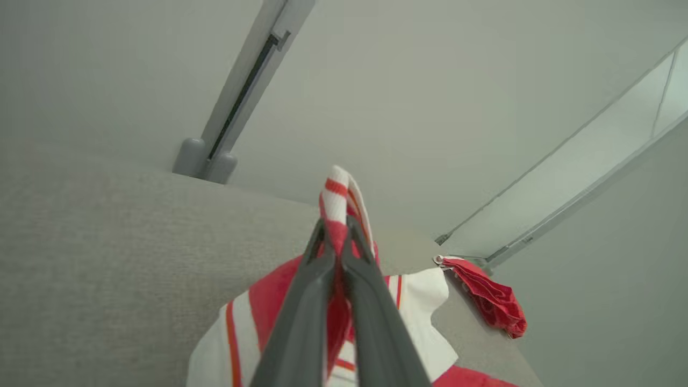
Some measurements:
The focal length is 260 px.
Query: Need depth of the point at [475, 18] from the camera.
Result: 524 millimetres
Query: Need depth of the point at [309, 61] from the camera.
Result: 485 millimetres
Query: Need depth of the point at [205, 337] from the camera.
Result: 163 millimetres
Query: Need depth of the point at [250, 59] from the camera.
Result: 459 millimetres
Query: Need depth of the point at [546, 256] from the camera.
Result: 1049 millimetres
Query: Need depth of the point at [251, 40] from the camera.
Result: 437 millimetres
Query: what depth is the point at [573, 170] at
Result: 980 millimetres
